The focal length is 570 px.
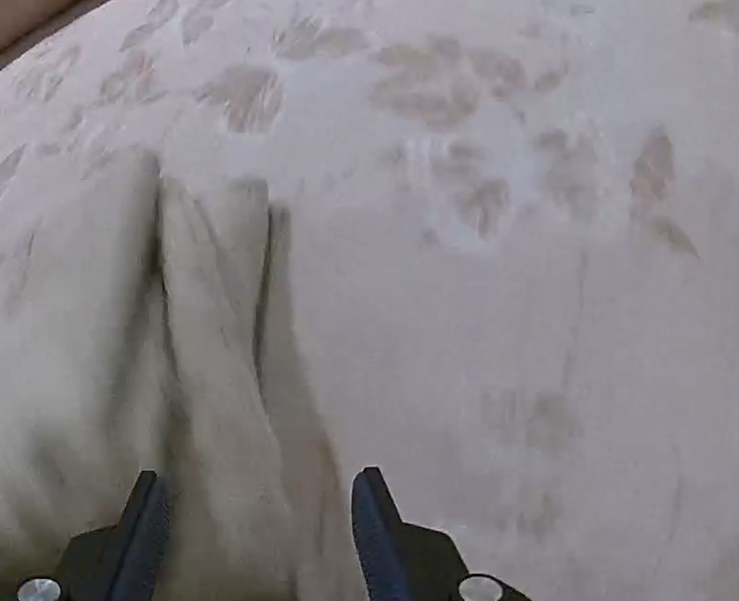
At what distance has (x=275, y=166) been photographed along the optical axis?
0.34 metres

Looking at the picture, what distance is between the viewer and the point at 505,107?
310 millimetres

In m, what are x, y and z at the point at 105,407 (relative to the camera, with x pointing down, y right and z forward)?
(0.039, -0.097, 0.192)

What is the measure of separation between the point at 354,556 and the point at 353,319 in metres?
0.11

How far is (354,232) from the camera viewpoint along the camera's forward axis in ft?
0.95

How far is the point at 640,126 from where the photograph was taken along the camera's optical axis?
277mm

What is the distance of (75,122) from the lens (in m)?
0.46

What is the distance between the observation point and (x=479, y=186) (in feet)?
0.94

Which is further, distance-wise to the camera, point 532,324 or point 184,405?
point 532,324

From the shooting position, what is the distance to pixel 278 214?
1.028 feet

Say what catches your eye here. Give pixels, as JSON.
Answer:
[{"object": "knit", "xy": [71, 382]}]

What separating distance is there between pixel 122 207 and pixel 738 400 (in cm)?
28.9

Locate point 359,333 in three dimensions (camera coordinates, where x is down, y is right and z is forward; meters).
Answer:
(0.015, -0.004, 0.259)

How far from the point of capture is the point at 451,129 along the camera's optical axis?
0.31 meters

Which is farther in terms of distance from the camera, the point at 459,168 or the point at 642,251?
the point at 459,168

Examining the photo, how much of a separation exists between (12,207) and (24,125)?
0.14 m

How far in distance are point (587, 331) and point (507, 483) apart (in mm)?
72

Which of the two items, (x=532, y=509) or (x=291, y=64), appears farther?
(x=291, y=64)
